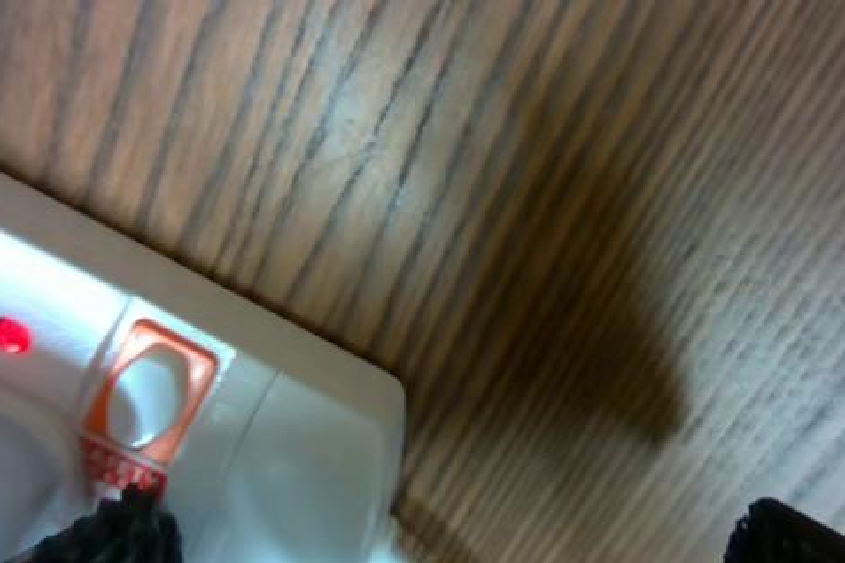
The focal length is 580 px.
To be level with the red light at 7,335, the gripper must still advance 0.9 centimetres.
